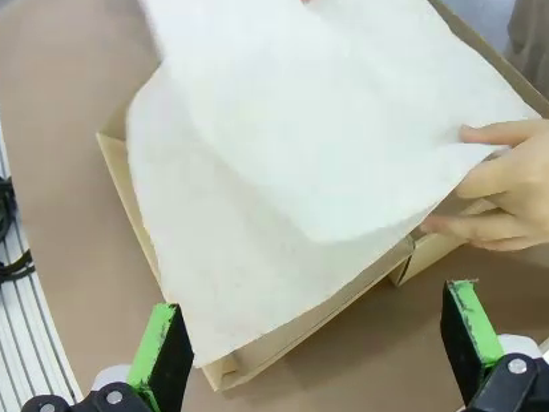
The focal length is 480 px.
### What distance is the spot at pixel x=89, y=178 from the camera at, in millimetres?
Approximately 621 mm

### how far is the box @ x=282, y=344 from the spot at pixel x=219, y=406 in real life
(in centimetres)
Approximately 8.9 cm

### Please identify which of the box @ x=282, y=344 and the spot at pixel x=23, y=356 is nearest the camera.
The box @ x=282, y=344

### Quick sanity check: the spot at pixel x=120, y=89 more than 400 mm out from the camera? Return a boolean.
True

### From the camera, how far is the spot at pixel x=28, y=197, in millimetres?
Approximately 632 mm

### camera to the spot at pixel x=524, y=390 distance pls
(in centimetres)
Approximately 8.3 cm

